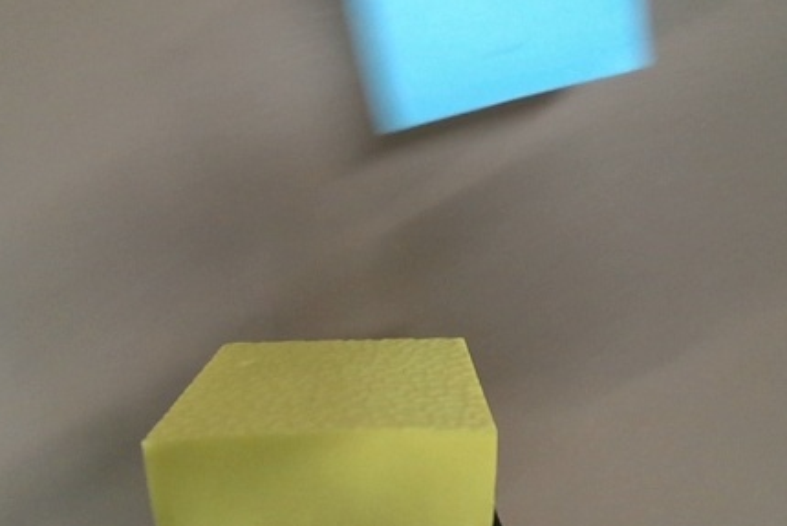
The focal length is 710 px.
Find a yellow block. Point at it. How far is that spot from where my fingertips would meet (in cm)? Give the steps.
Where the fingertips would meet: pixel (338, 521), depth ≈ 16.4 cm
Yellow block: pixel (321, 471), depth ≈ 11.4 cm
Ahead = object depth - fingertip depth = 11.4 - 16.4 = -5.0 cm
Right of the fingertips ≈ 0.0 cm
Down from the fingertips ≈ -2.6 cm
Distance = √(ahead² + right² + down²) = √((-5.0)² + 0.0² + (-2.6)²) = 5.6 cm
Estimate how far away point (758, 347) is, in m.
0.238
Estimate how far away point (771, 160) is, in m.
0.225
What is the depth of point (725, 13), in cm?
21.5
